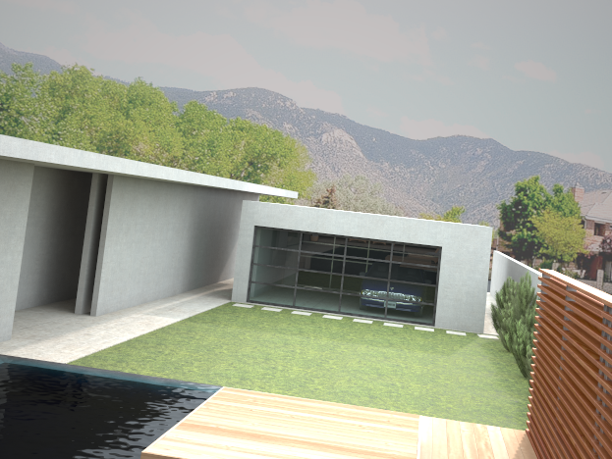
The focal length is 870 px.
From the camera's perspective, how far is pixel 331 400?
1294 centimetres

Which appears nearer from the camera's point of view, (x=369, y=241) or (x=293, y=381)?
(x=293, y=381)

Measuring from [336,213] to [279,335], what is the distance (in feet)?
19.0

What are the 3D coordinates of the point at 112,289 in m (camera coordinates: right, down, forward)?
(-4.22, 1.30, 19.22)

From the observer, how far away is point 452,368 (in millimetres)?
17073

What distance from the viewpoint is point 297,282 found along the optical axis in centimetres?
2405

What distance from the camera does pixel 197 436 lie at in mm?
7102

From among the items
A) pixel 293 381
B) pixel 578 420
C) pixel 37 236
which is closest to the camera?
pixel 578 420

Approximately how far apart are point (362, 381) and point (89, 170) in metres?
6.00

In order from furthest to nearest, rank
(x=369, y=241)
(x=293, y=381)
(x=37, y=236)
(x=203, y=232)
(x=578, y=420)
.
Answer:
(x=203, y=232), (x=369, y=241), (x=37, y=236), (x=293, y=381), (x=578, y=420)

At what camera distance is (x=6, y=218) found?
1400cm

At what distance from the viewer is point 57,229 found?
63.9 feet

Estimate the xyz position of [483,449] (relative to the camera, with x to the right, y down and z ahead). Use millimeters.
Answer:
(1709, 2100, 8673)

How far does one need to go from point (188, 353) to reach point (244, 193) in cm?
1604

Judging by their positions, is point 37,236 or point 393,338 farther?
point 393,338

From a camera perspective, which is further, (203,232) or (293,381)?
(203,232)

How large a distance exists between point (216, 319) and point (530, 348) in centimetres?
779

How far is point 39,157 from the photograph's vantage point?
11559 millimetres

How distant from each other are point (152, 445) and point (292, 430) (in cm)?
137

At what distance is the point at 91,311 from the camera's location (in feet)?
60.6

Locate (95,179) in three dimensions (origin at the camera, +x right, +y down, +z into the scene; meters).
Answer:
(-4.47, -1.06, 18.44)

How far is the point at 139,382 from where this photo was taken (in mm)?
9946

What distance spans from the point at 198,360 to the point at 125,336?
210 centimetres
